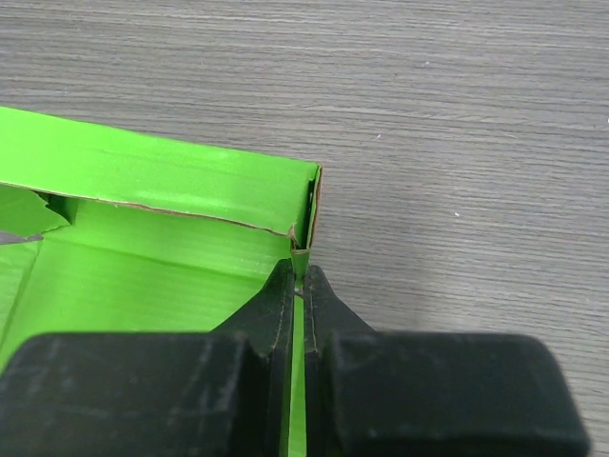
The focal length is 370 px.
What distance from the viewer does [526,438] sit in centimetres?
2.9

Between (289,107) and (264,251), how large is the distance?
0.251 feet

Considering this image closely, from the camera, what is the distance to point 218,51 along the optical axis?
0.200 meters

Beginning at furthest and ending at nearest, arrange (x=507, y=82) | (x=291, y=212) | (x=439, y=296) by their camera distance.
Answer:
(x=507, y=82) → (x=439, y=296) → (x=291, y=212)

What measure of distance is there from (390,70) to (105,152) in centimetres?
14.8

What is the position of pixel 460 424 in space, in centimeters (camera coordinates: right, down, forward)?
(1.2, 1.6, 3.0)

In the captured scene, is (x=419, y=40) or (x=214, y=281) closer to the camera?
(x=214, y=281)

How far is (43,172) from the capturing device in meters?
0.095

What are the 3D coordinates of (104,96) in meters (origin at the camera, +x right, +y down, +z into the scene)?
(-0.108, -0.070, 0.198)

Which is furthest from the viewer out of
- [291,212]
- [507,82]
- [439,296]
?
[507,82]

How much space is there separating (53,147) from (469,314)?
164 mm

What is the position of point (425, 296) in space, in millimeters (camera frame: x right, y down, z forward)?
(53, 30, 165)

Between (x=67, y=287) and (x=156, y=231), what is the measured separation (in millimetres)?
47

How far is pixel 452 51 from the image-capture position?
0.192 m

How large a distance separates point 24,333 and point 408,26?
0.240 m

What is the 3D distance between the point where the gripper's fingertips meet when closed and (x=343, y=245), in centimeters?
3.2

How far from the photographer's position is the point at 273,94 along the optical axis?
0.631 ft

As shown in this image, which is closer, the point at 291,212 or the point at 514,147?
the point at 291,212

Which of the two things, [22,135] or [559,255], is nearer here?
[22,135]

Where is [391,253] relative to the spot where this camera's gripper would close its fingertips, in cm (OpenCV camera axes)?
(4.2, -0.6, 2.1)

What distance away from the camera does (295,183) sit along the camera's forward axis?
0.096 meters

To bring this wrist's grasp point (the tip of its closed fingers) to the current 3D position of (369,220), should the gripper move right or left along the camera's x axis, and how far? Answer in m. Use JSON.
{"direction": "right", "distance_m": 0.033}

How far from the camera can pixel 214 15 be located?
206mm

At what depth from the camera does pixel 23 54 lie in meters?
0.207

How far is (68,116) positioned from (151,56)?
0.179 feet

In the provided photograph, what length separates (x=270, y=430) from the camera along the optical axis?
6.3cm

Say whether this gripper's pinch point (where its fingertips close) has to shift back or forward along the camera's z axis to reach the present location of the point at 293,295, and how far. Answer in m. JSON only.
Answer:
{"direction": "back", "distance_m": 0.041}
